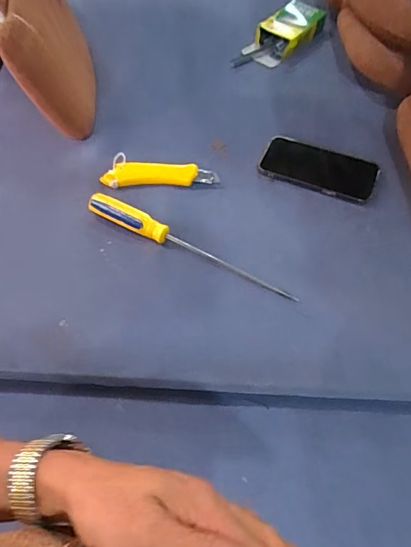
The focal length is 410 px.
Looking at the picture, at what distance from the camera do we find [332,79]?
694mm

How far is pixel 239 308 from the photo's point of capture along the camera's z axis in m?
0.477

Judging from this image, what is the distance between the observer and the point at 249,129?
0.637m

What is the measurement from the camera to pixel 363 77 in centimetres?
67.5

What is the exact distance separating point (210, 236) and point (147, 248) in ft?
0.277

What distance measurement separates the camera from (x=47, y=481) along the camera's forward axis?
0.244 m

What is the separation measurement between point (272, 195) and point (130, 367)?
0.300m

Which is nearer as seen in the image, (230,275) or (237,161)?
(230,275)

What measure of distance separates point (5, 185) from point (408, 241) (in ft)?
1.885

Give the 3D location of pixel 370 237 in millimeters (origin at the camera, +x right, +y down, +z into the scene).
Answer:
(218, -47, 551)

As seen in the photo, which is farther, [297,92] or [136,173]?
[297,92]

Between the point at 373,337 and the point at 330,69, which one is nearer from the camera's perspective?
the point at 373,337

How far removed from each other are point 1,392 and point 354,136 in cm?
60.6

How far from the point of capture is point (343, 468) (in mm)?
440

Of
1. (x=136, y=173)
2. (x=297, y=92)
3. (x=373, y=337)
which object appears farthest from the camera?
(x=297, y=92)

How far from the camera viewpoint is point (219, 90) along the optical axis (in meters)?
0.699

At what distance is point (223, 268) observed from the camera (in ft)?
1.650

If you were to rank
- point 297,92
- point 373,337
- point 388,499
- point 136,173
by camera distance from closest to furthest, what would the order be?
1. point 388,499
2. point 373,337
3. point 136,173
4. point 297,92

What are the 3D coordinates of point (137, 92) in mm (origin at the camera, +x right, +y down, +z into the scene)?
(-120, -316, 714)

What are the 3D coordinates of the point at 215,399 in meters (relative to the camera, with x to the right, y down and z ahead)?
(0.011, 0.147, 0.469)

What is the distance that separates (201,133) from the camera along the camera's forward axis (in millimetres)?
637

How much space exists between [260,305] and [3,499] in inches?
12.62

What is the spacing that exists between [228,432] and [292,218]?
28.1 cm
